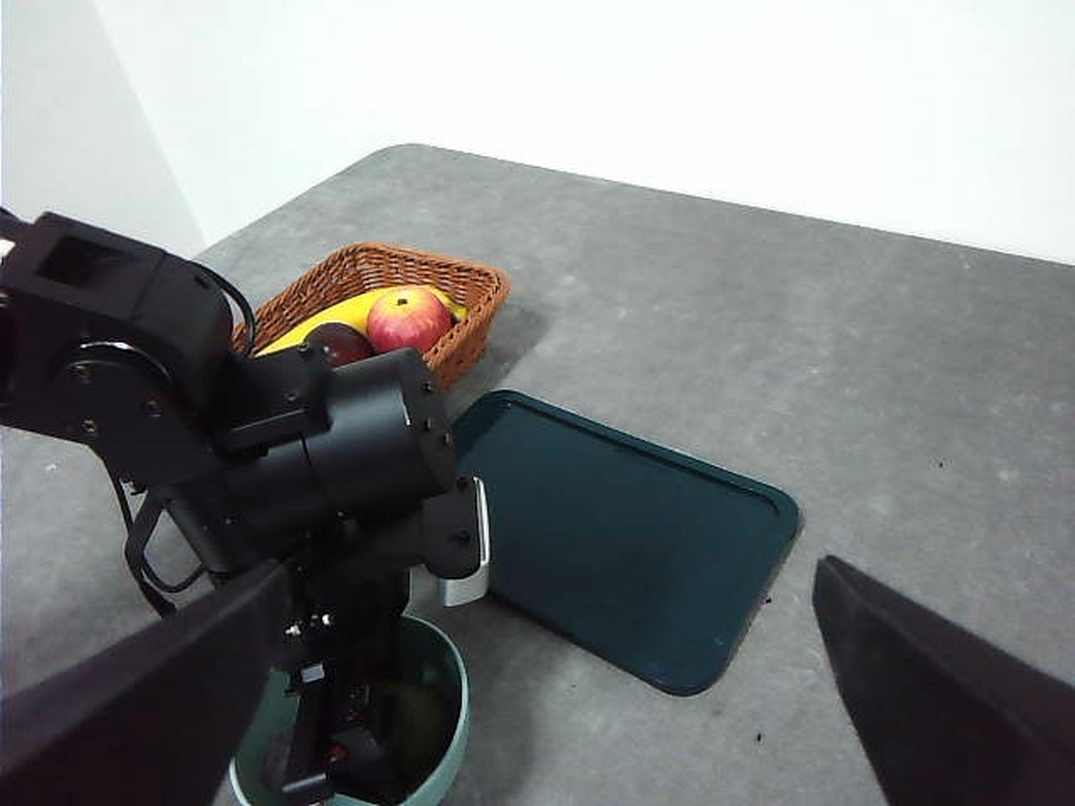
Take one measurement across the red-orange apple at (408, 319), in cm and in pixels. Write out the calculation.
Real span ≈ 6.7 cm
Edge pixels: (367, 319), (450, 319)
Apparent span = 450 − 367 = 83 px
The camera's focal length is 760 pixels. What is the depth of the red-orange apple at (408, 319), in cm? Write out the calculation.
Distance = focal length × real span ÷ apparent span = 760 × 6.7 ÷ 83 = 61.3 cm
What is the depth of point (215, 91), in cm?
119.3
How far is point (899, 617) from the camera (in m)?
0.10
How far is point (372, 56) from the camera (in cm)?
97.6
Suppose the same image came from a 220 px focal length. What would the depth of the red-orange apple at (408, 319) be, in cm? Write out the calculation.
Distance = focal length × real span ÷ apparent span = 220 × 6.7 ÷ 83 = 17.8 cm
